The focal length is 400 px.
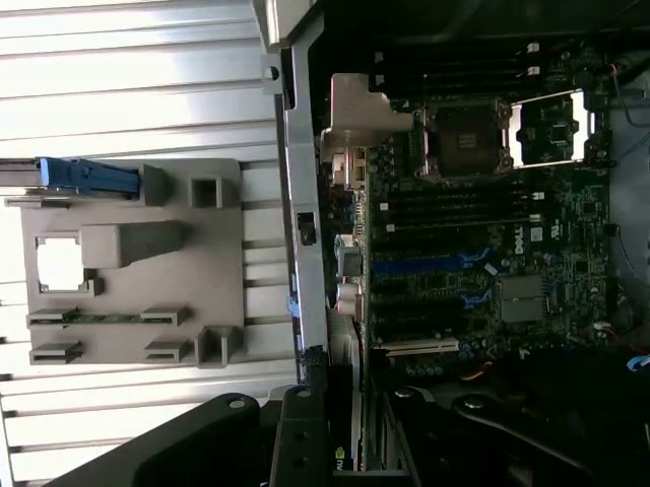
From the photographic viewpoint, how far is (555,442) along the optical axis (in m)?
0.082

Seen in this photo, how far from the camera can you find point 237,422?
0.306 feet

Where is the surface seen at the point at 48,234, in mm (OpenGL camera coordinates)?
(-267, 13, -383)

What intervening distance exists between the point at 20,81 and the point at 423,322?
1.520 ft

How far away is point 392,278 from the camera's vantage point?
1.292ft

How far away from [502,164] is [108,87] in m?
0.391

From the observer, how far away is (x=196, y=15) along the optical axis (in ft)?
1.256

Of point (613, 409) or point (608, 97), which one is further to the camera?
point (608, 97)

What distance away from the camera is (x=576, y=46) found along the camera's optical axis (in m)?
0.377

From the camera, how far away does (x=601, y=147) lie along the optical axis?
386 millimetres

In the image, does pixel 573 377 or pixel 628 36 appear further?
pixel 628 36

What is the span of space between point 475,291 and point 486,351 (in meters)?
0.063

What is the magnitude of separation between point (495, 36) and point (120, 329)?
0.462 m

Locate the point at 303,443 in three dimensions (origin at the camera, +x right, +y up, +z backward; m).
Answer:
(-0.004, -0.040, -0.082)

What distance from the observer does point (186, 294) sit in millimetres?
406

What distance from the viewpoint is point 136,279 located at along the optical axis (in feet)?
1.322

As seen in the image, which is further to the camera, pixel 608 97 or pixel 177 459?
pixel 608 97
